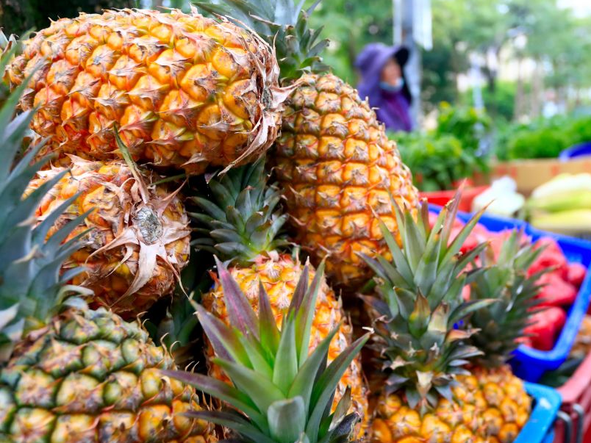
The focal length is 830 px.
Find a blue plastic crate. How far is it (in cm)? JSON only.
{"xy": [566, 339], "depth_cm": 128.9}
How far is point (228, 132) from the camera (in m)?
0.974
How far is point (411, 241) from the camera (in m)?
1.067
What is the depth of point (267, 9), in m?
1.116
